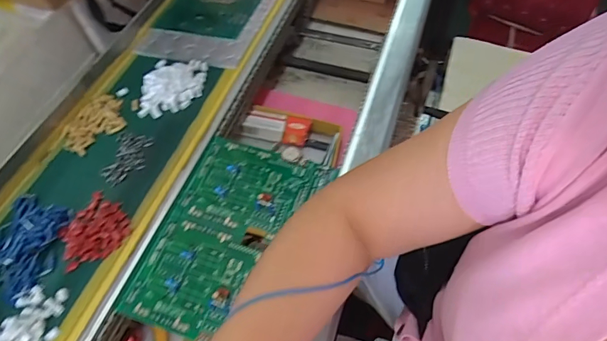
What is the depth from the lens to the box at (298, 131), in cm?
61.9
